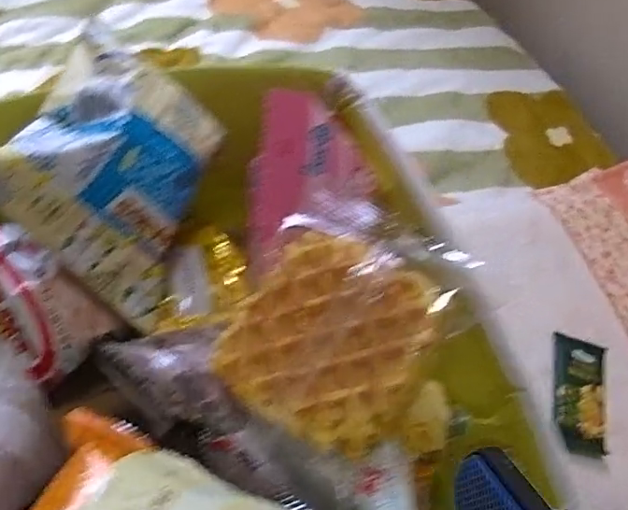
Relative to the camera, the point at column 3, row 30 sits at a depth of seventy-nine centimetres.
Relative to the camera, the point at column 525, row 427 sits at a depth of twenty-three centimetres.
Relative to the camera, the point at column 110, row 332 sits at a depth of twenty-six centimetres.
Relative to the camera, the point at column 111, row 343 sits at a depth of twenty-six centimetres.
Relative to the camera, the point at column 181, row 304 sits at a depth of twenty-eight centimetres.
Relative to the camera, the point at column 132, row 503 sits at a depth of fifteen centimetres.
